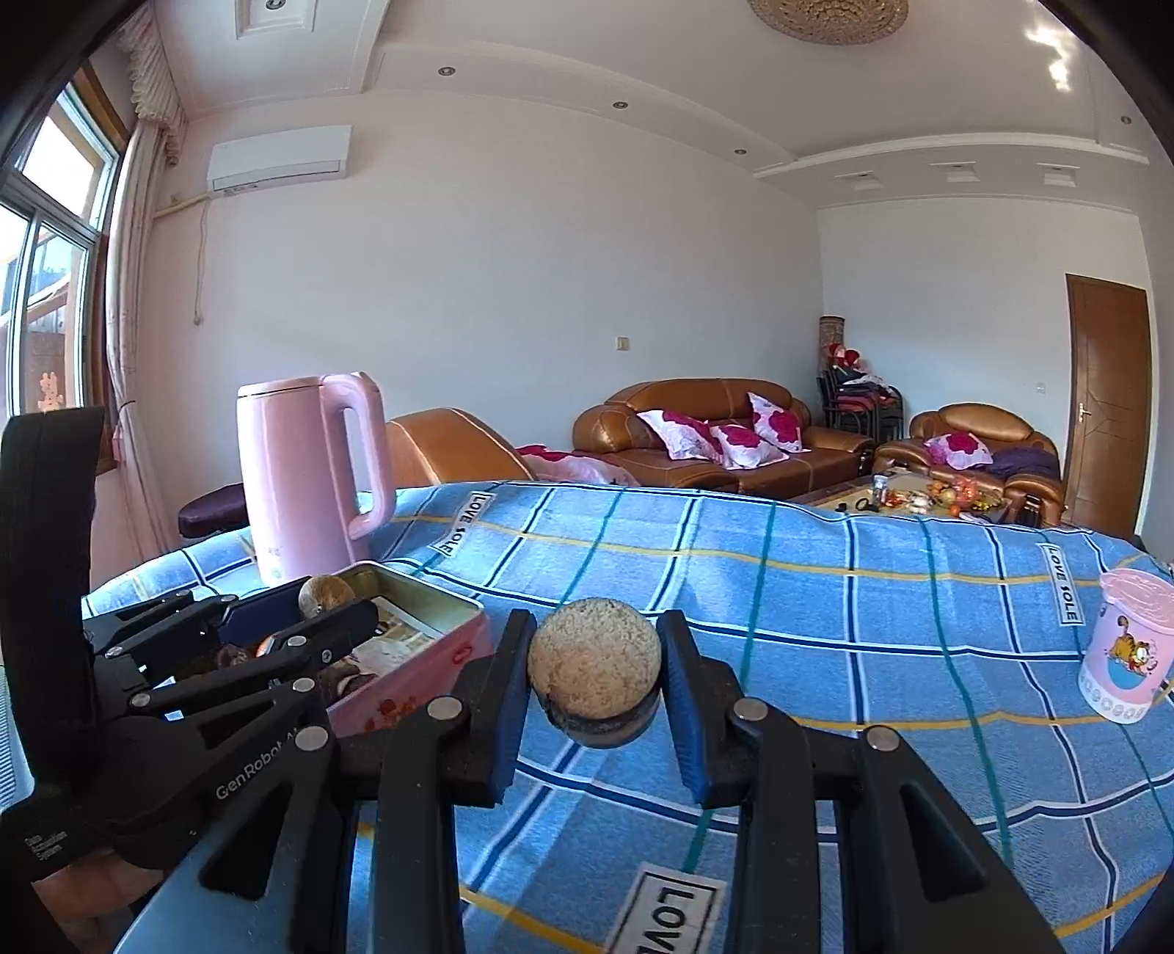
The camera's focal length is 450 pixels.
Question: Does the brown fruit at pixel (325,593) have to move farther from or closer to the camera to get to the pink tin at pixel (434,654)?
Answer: Farther

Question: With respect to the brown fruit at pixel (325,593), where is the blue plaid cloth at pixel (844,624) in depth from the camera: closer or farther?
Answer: Farther

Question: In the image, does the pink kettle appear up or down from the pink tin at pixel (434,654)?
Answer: Up

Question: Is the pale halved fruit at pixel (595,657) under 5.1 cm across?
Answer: Yes

